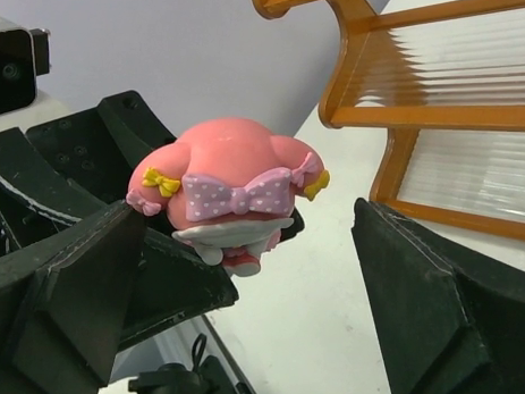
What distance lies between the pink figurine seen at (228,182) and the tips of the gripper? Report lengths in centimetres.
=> 2.9
